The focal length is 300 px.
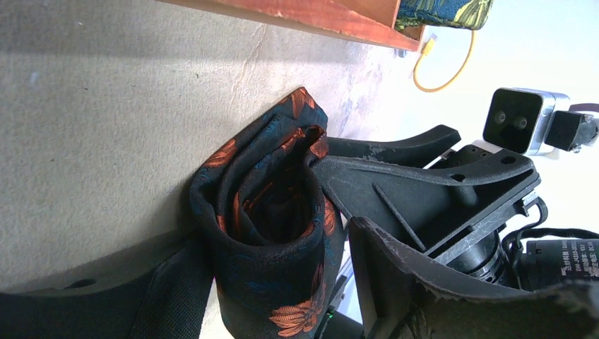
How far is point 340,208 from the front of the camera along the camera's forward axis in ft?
0.533

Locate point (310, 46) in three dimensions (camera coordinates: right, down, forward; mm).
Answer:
(4, -73, 175)

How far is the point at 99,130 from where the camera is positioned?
3.32 inches

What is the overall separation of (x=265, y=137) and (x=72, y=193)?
8.2 cm

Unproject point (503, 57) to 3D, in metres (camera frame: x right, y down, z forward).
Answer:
(0.342, -0.196, 0.513)

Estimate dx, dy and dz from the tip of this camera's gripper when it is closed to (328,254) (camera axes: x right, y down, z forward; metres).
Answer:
(0.020, 0.016, 0.003)

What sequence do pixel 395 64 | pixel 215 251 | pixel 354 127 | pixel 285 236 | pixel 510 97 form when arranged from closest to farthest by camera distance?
pixel 215 251 → pixel 285 236 → pixel 510 97 → pixel 354 127 → pixel 395 64

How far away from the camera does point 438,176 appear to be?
0.539 feet

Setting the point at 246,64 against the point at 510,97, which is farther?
the point at 510,97

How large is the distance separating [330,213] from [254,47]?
88 mm

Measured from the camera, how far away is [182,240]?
0.111m

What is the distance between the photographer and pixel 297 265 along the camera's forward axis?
106mm

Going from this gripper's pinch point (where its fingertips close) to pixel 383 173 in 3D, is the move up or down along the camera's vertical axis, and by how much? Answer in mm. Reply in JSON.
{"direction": "up", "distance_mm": 24}

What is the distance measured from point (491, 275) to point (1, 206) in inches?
10.03

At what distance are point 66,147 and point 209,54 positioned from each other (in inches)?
2.21

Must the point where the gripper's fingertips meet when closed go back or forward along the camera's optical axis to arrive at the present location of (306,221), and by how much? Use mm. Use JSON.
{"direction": "back", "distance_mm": 23}

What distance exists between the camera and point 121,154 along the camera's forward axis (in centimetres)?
9.3

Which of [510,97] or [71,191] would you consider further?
[510,97]

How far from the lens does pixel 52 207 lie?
0.080m

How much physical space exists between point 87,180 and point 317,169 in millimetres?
98

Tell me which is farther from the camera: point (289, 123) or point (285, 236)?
point (289, 123)

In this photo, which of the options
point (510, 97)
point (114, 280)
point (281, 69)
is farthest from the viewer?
point (510, 97)

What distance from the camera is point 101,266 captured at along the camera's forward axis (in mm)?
99

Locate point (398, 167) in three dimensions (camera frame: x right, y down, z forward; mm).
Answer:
(51, -3, 165)

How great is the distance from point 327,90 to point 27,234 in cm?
18.2

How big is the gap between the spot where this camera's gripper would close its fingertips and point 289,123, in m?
0.055

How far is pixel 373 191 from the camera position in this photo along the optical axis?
0.166 meters
